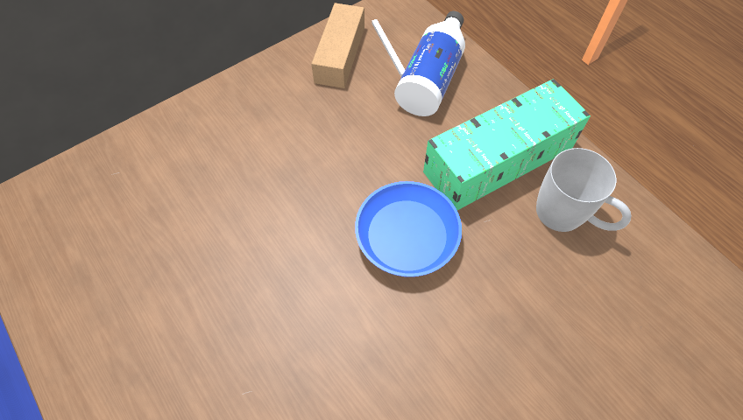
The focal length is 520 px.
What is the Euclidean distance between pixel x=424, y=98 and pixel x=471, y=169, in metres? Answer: Around 0.160 m.
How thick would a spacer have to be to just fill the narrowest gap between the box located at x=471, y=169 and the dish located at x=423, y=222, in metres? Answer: Around 0.006 m.
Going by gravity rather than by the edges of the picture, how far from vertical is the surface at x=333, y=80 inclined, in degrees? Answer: Around 0°.
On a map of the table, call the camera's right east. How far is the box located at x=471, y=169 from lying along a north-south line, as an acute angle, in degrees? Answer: Around 60°.
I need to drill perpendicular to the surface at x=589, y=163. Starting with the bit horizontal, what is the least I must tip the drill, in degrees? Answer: Around 1°.
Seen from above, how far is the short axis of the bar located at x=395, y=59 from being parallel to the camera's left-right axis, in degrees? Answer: Around 20°.
